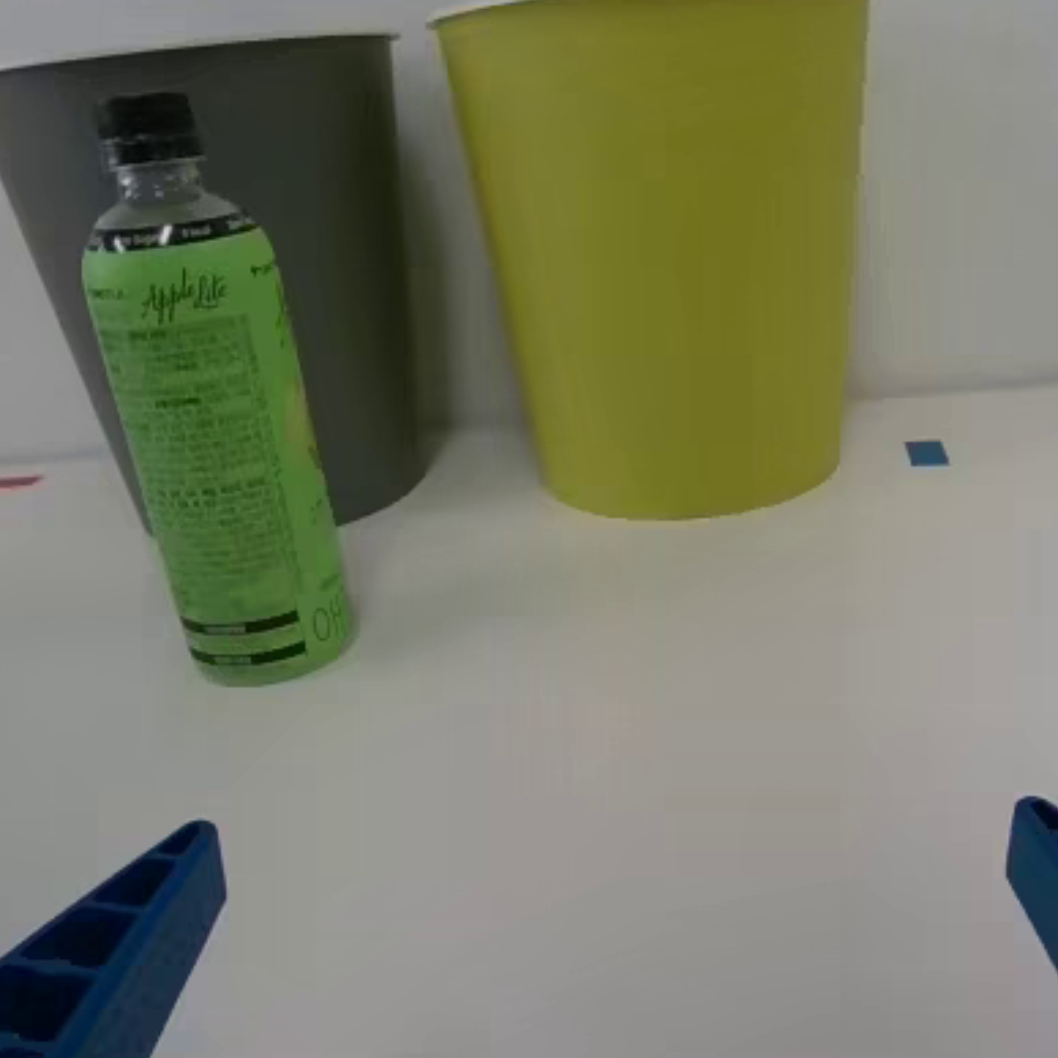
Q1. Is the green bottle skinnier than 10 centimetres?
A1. Yes.

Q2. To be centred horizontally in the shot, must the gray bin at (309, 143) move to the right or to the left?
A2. Right.

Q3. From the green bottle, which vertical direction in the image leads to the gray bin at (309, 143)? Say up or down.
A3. Up.

